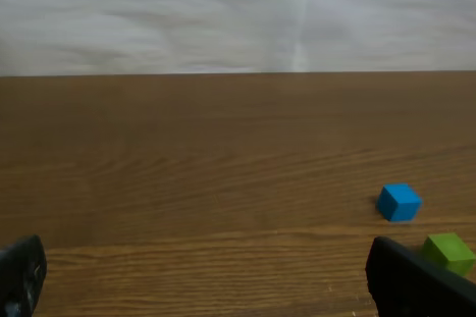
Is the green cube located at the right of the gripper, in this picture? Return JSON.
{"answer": true}
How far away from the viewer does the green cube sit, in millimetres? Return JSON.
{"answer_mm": 269}
